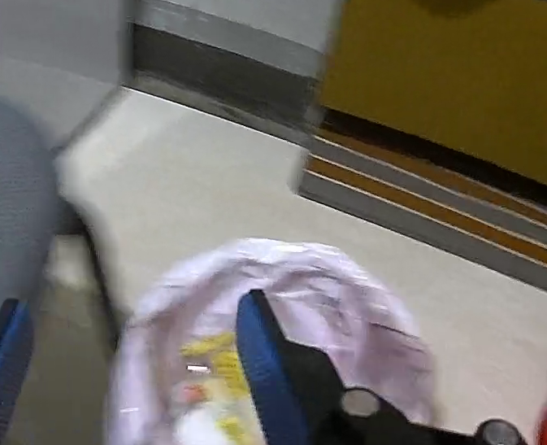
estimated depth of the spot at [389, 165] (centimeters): 108
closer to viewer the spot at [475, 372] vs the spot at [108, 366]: spot at [108, 366]
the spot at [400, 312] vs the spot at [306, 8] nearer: spot at [400, 312]
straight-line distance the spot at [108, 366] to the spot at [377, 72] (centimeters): 72
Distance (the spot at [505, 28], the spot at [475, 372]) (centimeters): 60
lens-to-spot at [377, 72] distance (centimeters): 94
